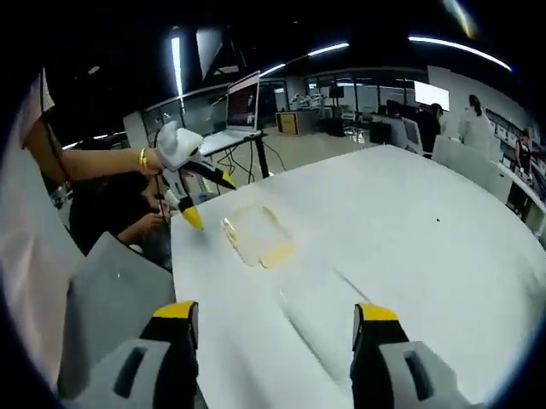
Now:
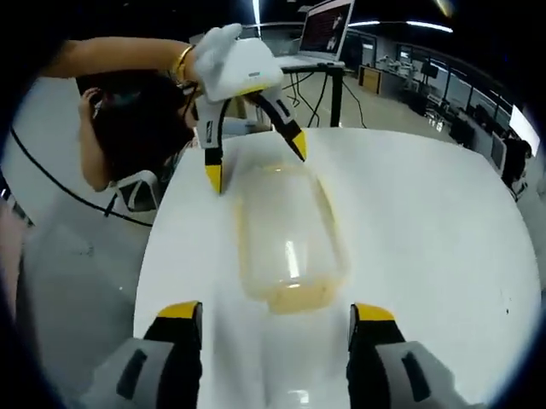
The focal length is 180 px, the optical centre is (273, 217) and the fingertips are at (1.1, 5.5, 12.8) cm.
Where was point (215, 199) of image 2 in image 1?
[200, 238]
